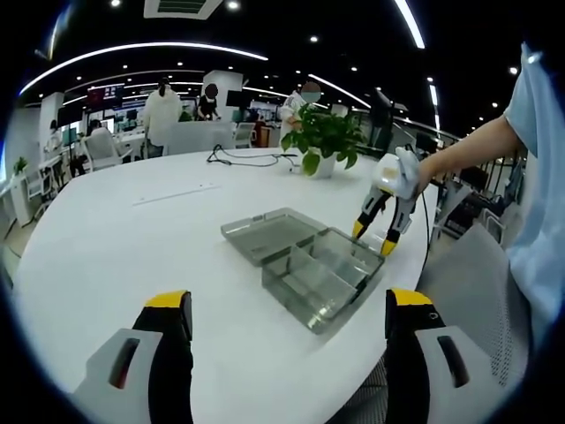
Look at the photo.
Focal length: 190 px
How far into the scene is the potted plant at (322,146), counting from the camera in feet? 2.2 feet
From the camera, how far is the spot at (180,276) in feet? 0.8 feet
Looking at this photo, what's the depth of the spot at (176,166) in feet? 2.3 feet
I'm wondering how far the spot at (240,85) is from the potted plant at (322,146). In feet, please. 17.6 feet
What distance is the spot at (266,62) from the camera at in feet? 12.5 feet
